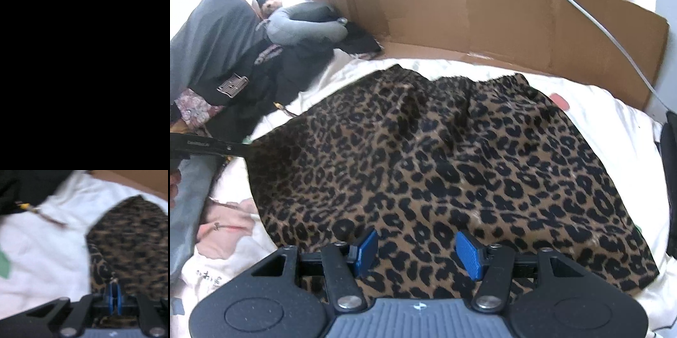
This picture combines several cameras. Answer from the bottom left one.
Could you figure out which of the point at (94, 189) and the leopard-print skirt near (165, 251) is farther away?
point at (94, 189)
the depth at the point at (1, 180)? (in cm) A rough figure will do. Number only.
27
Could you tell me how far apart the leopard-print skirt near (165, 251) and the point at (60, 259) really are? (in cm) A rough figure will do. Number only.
23
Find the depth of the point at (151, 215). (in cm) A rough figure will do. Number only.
36
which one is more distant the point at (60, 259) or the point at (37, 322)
point at (60, 259)
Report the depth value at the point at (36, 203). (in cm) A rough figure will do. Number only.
33
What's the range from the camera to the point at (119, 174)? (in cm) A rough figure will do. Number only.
57
